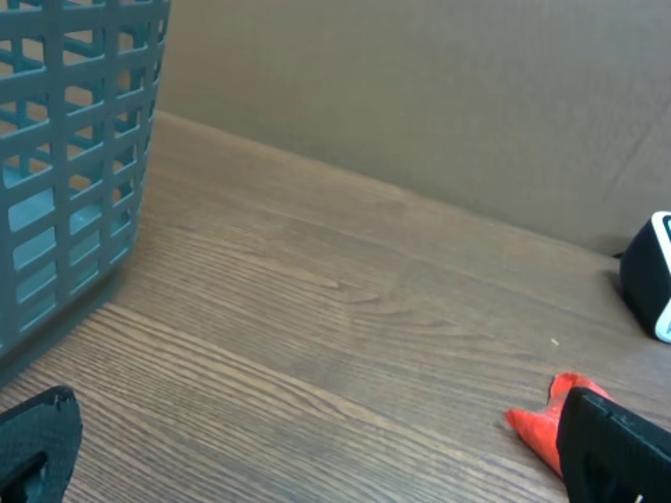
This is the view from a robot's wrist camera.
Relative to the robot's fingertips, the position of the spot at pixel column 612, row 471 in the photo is lower.
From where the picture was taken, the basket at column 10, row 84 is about 0.173 m away.
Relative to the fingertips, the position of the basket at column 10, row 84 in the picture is higher.
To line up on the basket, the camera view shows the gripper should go up.
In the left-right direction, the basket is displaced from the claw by 0.115 m left.
